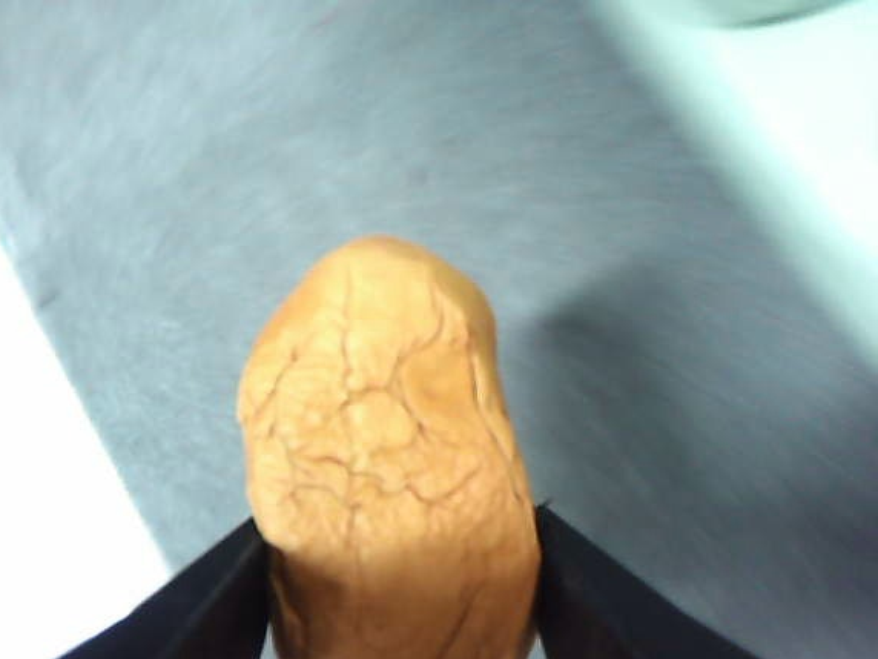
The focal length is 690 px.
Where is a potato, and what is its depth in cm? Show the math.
Pixel: (389, 490)
Opposite edges: (253, 513), (522, 465)
Apparent size = sqrt((522 - 253)^2 + (513 - 465)^2) = 273 px
Real size: about 4.1 cm
Depth = focal length * real size / apparent size = 690 * 4.1 / 273 = 10.4 cm
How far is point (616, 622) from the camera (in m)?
0.082
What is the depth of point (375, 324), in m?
0.101
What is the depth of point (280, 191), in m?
0.231
